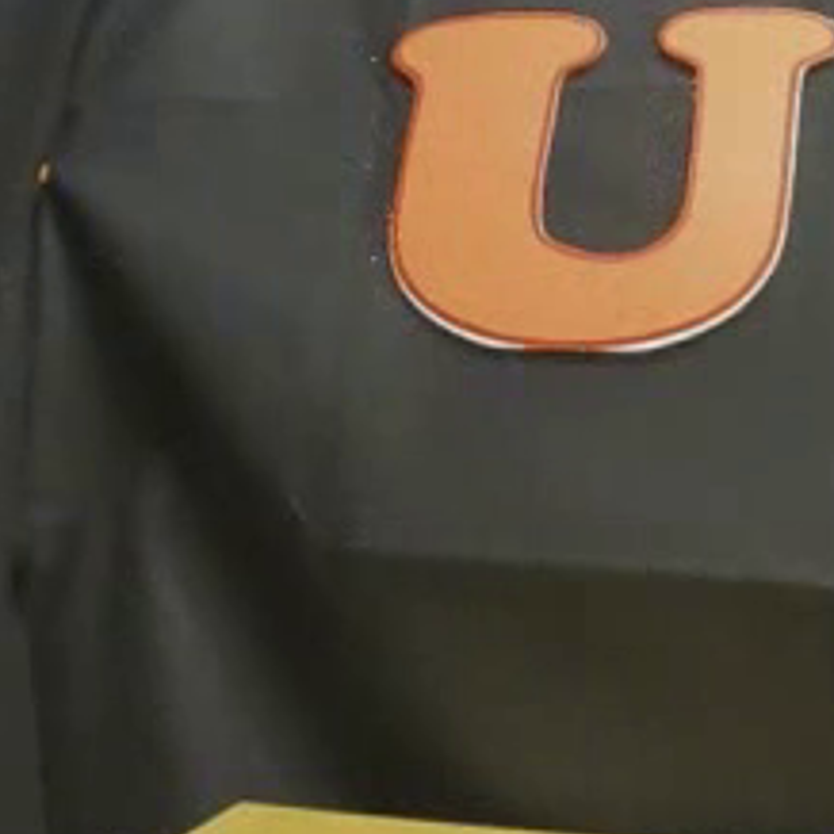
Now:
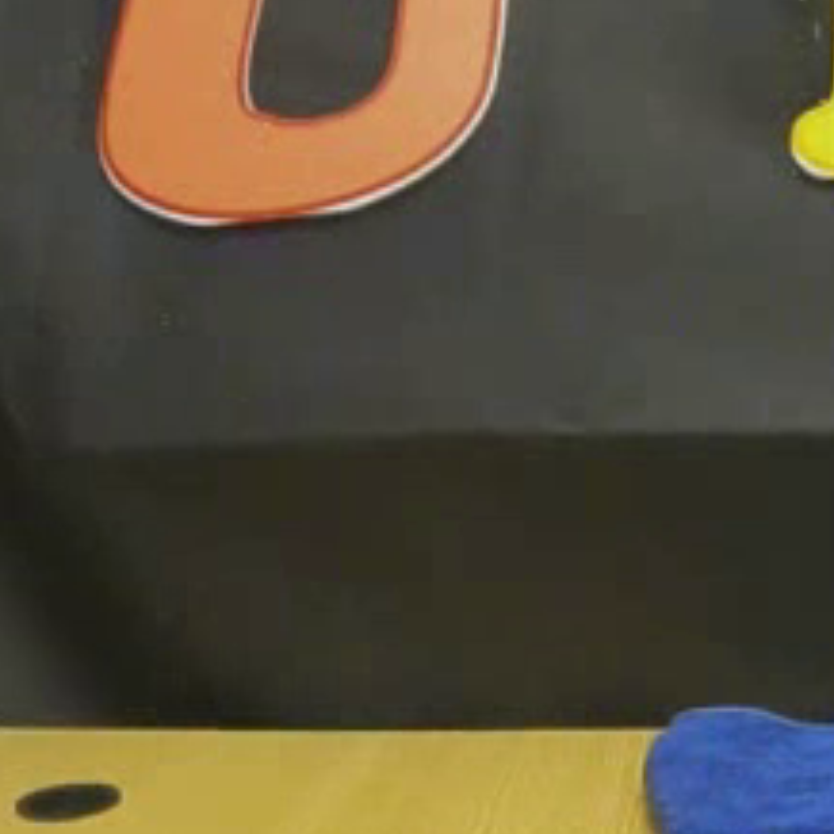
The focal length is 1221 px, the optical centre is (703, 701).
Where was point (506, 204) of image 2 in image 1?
[786, 359]
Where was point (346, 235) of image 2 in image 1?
[634, 373]
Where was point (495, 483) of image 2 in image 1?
[766, 624]
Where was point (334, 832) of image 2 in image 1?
out of view
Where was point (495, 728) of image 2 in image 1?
out of view
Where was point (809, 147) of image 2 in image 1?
out of view
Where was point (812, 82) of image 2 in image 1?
out of view
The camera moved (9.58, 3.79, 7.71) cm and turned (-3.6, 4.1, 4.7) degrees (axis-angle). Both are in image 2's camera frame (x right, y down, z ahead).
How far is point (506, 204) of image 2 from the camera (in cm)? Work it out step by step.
Match in image 1: (786, 359)
Lens distortion: too large to triangulate
Depth by eye ≈ 65.1 cm
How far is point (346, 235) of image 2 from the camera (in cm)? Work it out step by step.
Match in image 1: (634, 373)
Lens distortion: too large to triangulate
Depth by eye ≈ 66.0 cm
